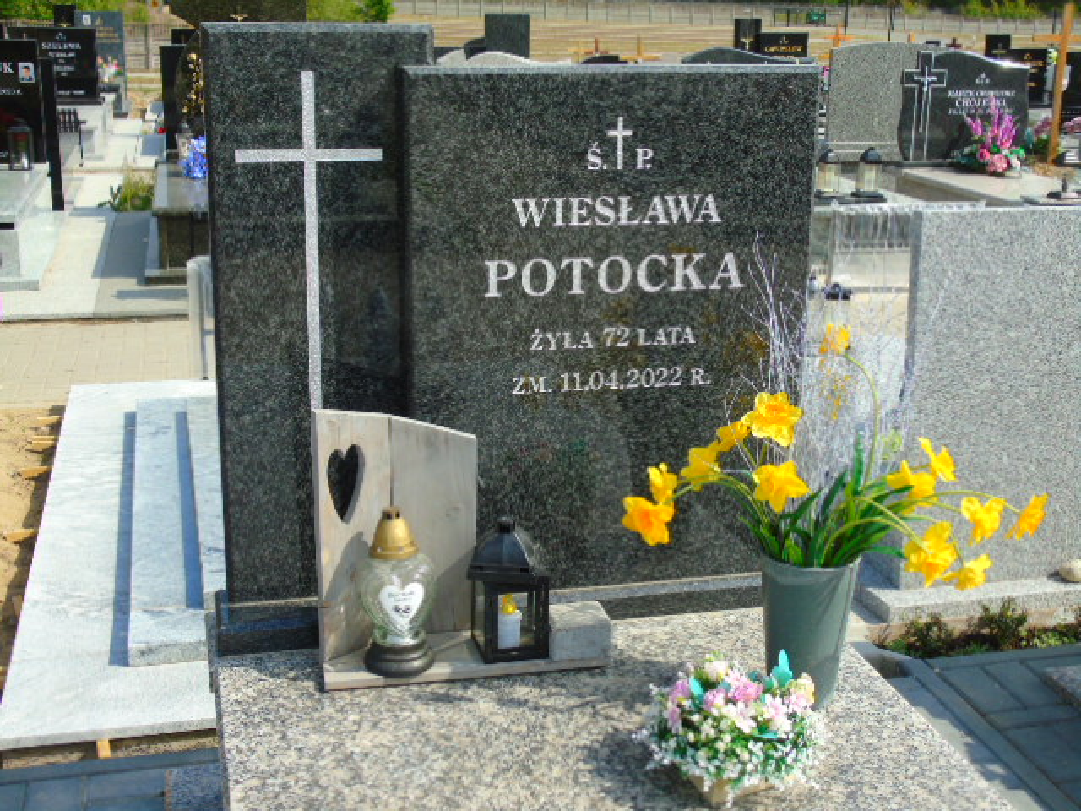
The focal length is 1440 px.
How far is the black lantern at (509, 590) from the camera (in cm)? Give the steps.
Opposite edges: (504, 516), (514, 661)
Physical span ~ 23.3 cm
Apparent span = sqrt((514 - 504)**2 + (661 - 516)**2) = 145 px
Depth = focal length * physical span / apparent span = 1440 * 23.3 / 145 = 231.4 cm
